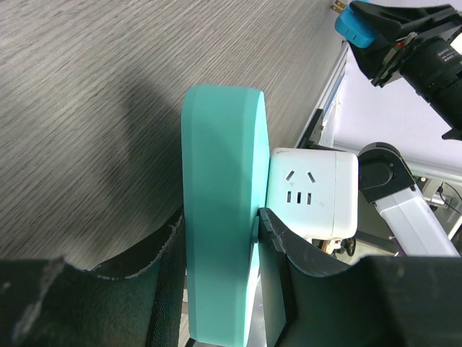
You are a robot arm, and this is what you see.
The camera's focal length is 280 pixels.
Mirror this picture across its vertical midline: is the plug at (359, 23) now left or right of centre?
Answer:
Left.
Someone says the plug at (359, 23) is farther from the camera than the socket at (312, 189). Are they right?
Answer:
Yes.
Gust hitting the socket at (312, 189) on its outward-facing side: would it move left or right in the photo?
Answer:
Left.
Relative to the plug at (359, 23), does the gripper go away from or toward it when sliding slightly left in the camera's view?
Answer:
Away from.
